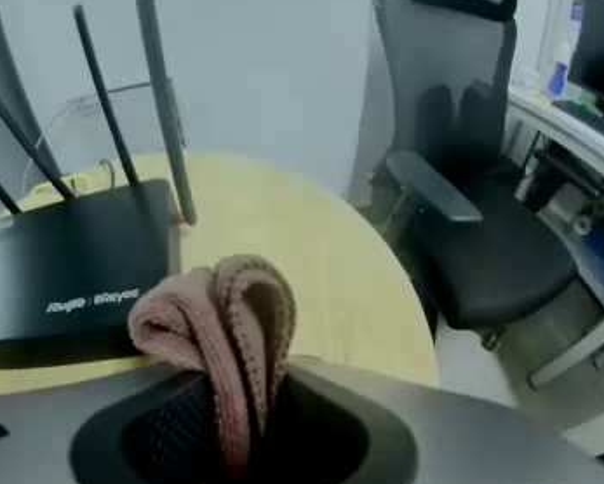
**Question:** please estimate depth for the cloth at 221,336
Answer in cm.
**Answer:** Roughly 8.3 cm.

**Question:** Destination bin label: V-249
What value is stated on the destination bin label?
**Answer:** The destination bin label is V-249.

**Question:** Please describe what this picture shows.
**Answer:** The picture shows a gripper holding a pinkish cloth in front of a round table with a black router on it, with a dark office chair and a desk to the right.

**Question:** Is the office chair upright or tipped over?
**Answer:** Upright

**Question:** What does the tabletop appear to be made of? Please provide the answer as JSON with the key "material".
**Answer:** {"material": "wood or wood-effect laminate"}

